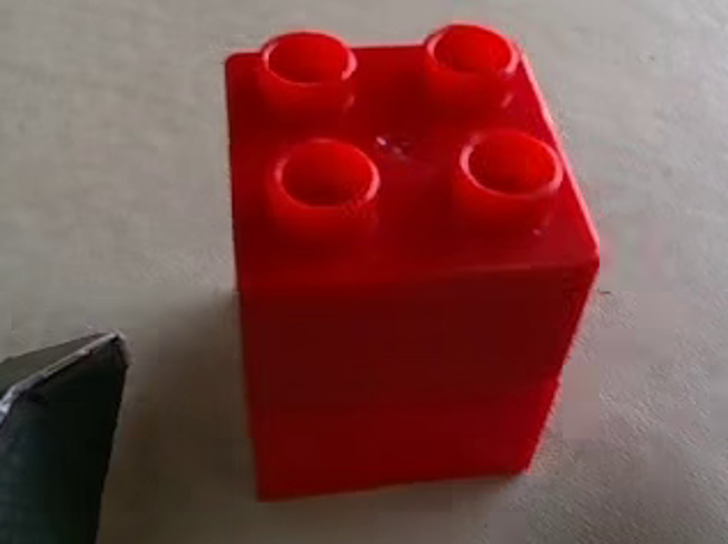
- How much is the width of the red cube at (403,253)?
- 1.3 inches
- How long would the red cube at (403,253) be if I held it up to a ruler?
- 1.9 inches
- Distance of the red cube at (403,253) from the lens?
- 3.1 inches
